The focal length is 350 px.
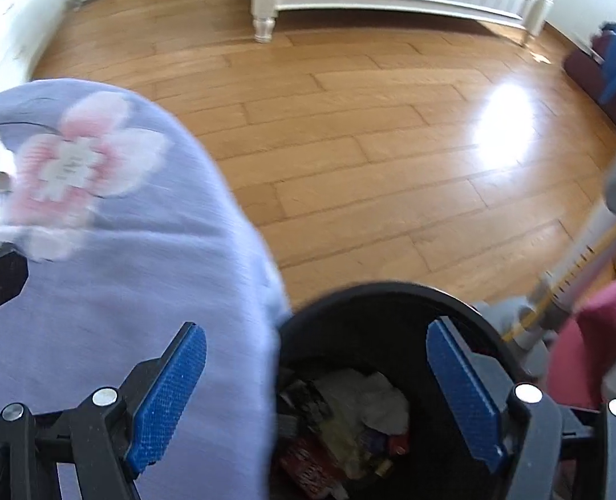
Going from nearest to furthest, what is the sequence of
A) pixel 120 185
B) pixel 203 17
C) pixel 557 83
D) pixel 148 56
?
1. pixel 120 185
2. pixel 148 56
3. pixel 203 17
4. pixel 557 83

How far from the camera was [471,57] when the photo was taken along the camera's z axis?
1.518 metres

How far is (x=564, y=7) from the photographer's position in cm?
188.4

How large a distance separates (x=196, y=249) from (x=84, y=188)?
0.106 m

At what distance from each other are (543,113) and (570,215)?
2.214 ft

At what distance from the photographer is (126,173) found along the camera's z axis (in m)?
0.217

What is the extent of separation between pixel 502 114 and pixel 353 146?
2.540ft

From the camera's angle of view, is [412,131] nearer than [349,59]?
Yes

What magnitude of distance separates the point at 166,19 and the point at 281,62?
32.10 inches

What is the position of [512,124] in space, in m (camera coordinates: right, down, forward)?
(0.867, -0.524, 1.234)

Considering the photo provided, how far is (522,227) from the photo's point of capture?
95.1cm

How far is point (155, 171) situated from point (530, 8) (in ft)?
8.319

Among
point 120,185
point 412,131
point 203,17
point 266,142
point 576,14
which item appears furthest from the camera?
point 576,14

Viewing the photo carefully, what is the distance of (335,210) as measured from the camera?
90.6cm

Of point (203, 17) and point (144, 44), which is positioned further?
point (203, 17)

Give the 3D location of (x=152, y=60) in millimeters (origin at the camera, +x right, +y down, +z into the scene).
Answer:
(-664, -788, 1215)

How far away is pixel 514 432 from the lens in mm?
62

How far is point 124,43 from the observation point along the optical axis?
1.300 meters

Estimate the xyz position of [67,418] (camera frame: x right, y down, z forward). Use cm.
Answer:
(-5.9, 4.2, 6.4)

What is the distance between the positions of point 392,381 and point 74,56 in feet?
6.157

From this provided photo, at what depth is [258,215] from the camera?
87.5 centimetres

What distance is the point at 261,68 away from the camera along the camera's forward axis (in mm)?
1215

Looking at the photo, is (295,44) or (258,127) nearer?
(258,127)
